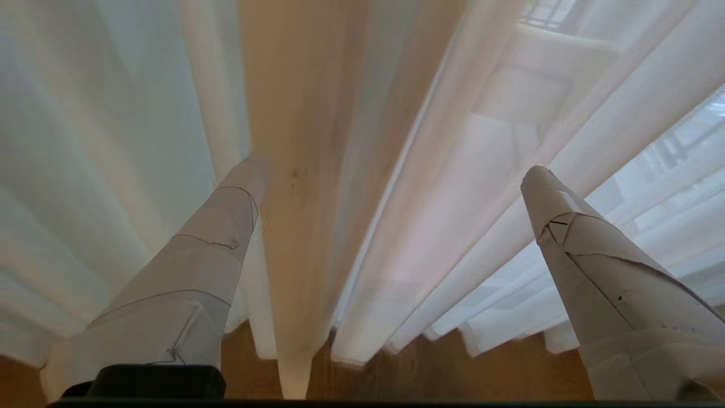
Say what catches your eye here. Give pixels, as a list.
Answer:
- wooden floor (499, 368)

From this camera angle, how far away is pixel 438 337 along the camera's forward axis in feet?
4.39

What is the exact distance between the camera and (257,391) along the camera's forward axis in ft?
3.93
